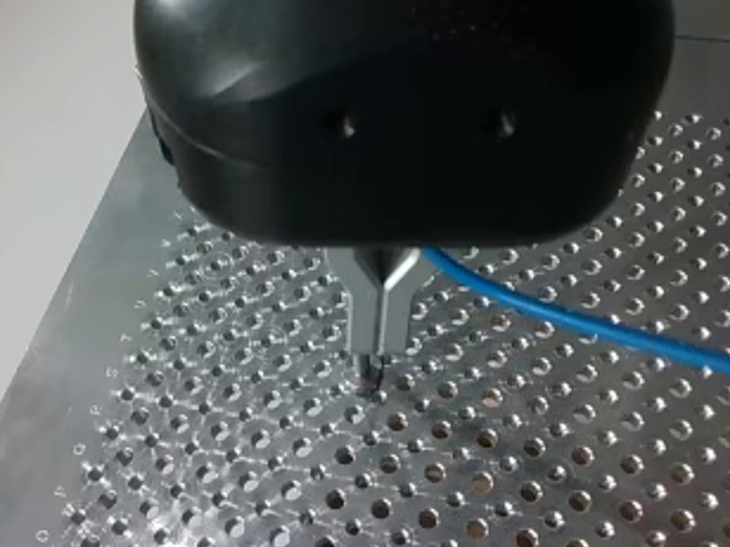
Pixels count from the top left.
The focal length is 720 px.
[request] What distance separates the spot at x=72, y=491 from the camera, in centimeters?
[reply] 31.6
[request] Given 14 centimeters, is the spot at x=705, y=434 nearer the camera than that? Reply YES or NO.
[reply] NO.
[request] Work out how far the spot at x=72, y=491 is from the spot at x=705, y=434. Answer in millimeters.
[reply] 280
